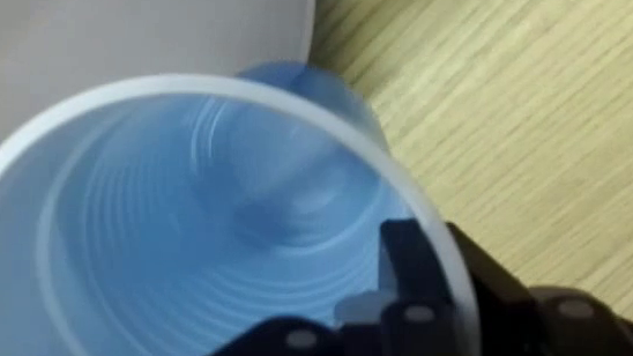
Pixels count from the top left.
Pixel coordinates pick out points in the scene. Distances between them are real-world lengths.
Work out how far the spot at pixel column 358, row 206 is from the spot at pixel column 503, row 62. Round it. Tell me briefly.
8 centimeters or so.

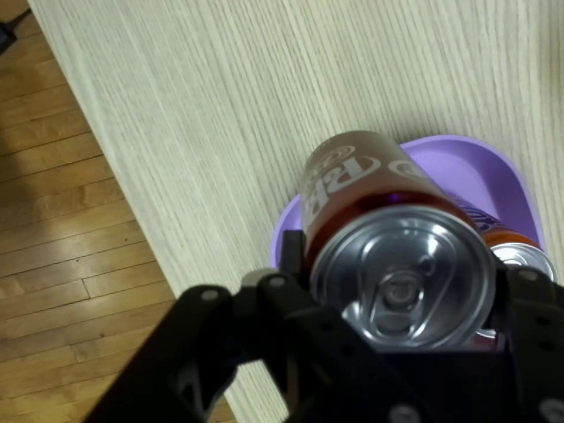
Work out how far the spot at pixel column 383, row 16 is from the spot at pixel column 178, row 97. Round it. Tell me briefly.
15 centimeters or so.

